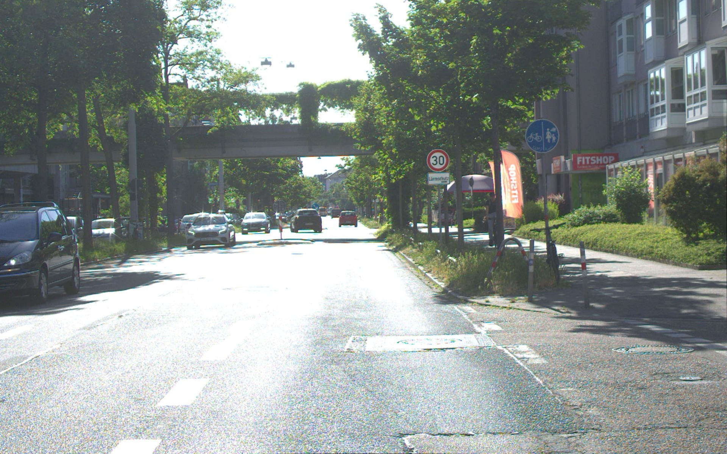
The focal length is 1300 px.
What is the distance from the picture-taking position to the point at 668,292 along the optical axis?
20.4m

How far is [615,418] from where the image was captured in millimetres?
8975

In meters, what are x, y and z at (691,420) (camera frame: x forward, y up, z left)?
(8.86, -1.34, -2.26)

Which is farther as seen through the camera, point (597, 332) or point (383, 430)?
point (597, 332)

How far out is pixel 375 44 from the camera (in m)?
30.5

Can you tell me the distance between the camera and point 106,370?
12.0 m

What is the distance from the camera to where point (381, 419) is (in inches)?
356

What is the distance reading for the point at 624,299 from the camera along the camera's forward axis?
1959 centimetres

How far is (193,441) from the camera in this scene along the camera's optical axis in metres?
8.12

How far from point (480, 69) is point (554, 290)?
4607 millimetres

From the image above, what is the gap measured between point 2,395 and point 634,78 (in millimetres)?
48620

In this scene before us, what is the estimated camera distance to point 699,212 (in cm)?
2771

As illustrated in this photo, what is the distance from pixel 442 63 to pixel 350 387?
60.8 ft

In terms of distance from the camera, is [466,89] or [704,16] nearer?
[466,89]

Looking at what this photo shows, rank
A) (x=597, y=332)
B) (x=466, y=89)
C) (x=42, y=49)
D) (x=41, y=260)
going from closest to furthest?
(x=597, y=332)
(x=41, y=260)
(x=466, y=89)
(x=42, y=49)

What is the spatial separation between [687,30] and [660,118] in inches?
139

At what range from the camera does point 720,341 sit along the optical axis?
13591mm

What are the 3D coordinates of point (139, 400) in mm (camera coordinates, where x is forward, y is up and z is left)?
(10022, -1365, 1711)

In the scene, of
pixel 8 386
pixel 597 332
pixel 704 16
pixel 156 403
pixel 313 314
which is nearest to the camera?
pixel 156 403

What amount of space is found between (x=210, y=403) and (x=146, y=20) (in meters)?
30.8

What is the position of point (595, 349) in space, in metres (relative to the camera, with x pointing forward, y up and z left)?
(12.76, -1.24, -2.30)

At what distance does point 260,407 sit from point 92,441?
1.68m

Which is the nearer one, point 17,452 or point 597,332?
point 17,452
